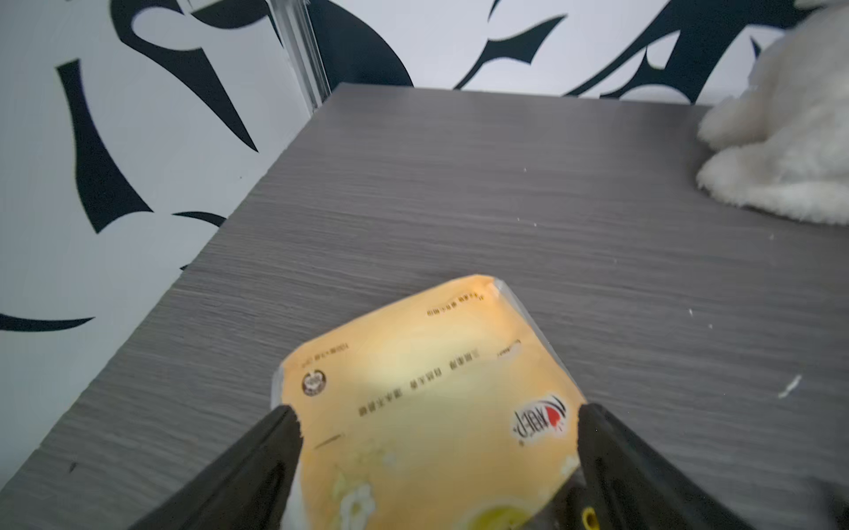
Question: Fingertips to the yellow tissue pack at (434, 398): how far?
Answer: around 4.0 cm

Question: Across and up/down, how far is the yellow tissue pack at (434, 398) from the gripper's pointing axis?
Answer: right: 0.1 cm; down: 2.7 cm

